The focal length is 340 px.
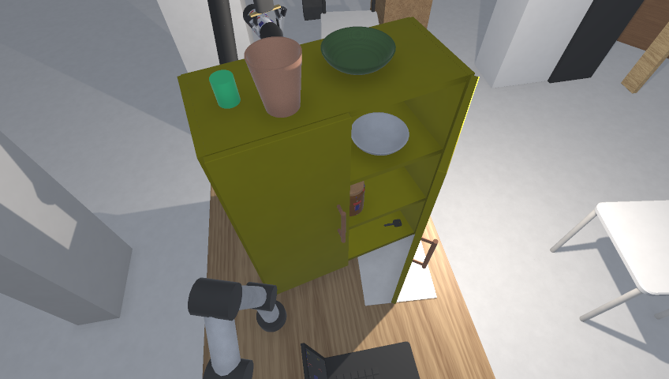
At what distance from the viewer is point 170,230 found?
209.5 cm

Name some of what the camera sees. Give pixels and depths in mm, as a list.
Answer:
- cylinder (225,88): 567 mm
- cup (278,80): 512 mm
- bowl (379,133): 831 mm

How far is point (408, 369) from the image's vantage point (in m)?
0.900

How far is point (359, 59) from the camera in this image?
26.34 inches

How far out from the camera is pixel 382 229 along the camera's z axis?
1141mm

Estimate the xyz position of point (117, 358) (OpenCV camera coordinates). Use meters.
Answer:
(-1.060, 0.829, 1.678)

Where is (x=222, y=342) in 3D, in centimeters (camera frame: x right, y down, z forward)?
(-18.8, 25.5, 57.3)

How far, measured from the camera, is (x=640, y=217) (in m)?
1.551

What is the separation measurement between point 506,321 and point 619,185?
1.281 m

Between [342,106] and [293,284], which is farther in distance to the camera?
[293,284]

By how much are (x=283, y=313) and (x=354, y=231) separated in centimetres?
34.3

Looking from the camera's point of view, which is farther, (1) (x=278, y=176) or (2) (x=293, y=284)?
(2) (x=293, y=284)

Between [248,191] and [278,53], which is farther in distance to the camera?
[248,191]

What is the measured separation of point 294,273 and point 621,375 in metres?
1.691

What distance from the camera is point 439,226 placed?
2070 mm

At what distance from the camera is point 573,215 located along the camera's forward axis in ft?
6.862

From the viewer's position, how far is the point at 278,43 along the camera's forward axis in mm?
548

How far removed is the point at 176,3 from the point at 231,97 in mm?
1435
